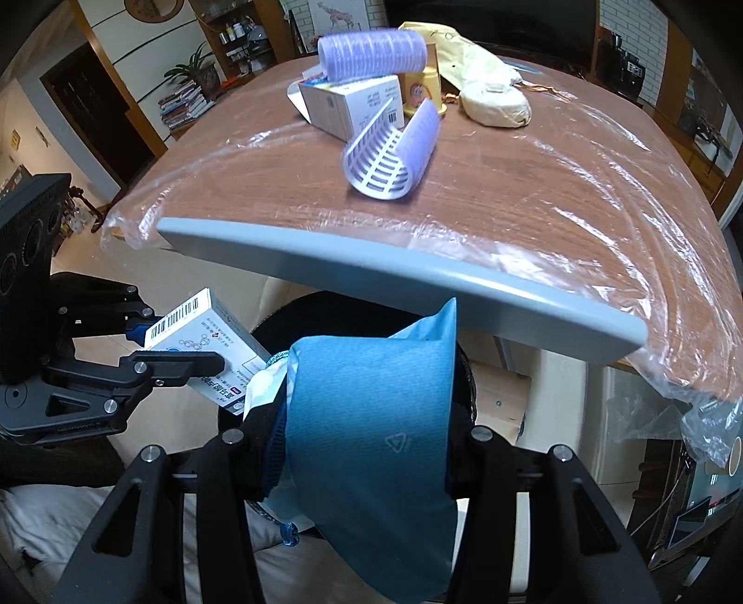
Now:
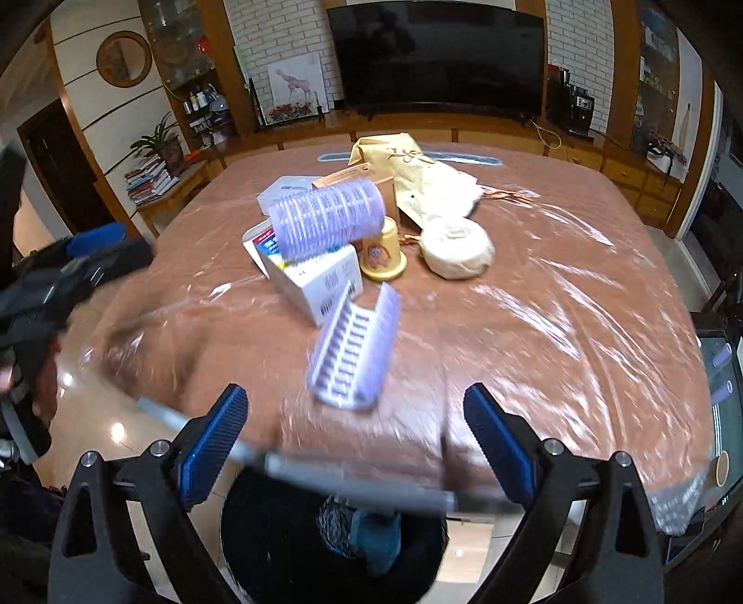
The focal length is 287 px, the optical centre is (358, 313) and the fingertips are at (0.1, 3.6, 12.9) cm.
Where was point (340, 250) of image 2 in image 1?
[384, 77]
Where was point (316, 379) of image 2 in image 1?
[351, 166]
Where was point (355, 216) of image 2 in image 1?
[399, 49]
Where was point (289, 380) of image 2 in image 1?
[323, 189]
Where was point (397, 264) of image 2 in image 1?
[438, 107]
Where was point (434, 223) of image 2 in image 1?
[474, 84]
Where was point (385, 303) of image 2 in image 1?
[425, 109]
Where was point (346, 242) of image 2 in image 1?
[389, 72]
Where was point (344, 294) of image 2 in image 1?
[385, 106]
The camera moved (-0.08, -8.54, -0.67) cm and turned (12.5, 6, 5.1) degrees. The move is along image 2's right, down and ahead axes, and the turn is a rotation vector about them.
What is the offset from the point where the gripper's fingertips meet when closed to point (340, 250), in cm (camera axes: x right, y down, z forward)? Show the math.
In image 1: (384, 77)
Lens distortion: too large to triangulate
Depth by eye ≈ 18.7 cm
Right of the camera = (x - centre x) × depth / focal length = (340 - 358) × 18.7 / 287 = -1.2 cm
Down from the camera = (y - centre y) × depth / focal length = (250 - 313) × 18.7 / 287 = -4.1 cm
Offset = (right, down, depth) - fingertips = (-1.2, -4.1, 18.7) - (0.1, 3.6, 12.9) = (-1.3, -7.7, 5.8) cm
Would the fingertips close on that exact spot? no
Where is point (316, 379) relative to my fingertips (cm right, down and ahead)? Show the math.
In image 1: (351, 166)
Lens distortion: too large to triangulate
Depth by eye ≈ 16.3 cm
Right of the camera = (x - centre x) × depth / focal length = (316 - 358) × 16.3 / 287 = -2.4 cm
Down from the camera = (y - centre y) × depth / focal length = (379 - 313) × 16.3 / 287 = 3.7 cm
Offset = (right, down, depth) - fingertips = (-2.4, 3.7, 16.3) - (0.1, 3.6, 12.9) = (-2.5, 0.1, 3.4) cm
Would the fingertips close on that exact spot? no
